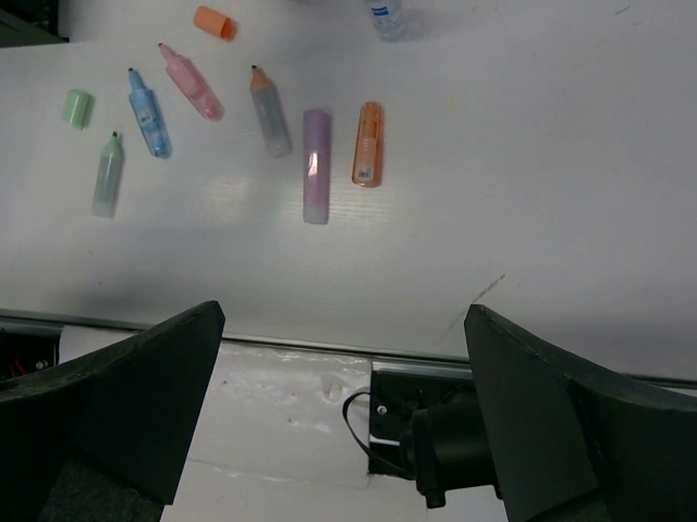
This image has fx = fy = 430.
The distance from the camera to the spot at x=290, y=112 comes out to 18.2 in.
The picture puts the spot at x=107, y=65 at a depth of 20.3 in.
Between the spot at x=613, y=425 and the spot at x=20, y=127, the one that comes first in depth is the spot at x=613, y=425.
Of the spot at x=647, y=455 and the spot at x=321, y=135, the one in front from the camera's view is the spot at x=647, y=455.
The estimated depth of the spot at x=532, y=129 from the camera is 15.9 in.
